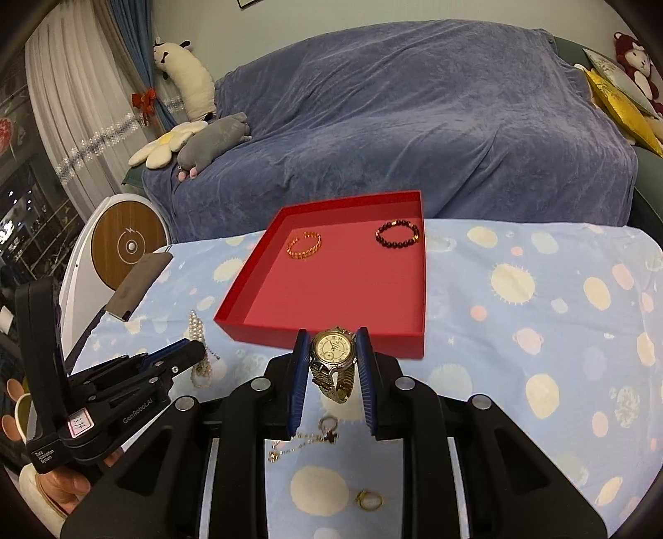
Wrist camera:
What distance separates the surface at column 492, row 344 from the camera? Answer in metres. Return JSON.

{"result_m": 0.22}

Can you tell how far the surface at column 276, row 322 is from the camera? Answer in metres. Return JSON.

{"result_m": 0.32}

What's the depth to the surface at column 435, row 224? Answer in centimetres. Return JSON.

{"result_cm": 37}

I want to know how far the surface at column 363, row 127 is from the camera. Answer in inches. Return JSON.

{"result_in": 32}

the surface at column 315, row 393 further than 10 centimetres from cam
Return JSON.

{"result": true}

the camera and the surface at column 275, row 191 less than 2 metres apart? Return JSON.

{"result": true}

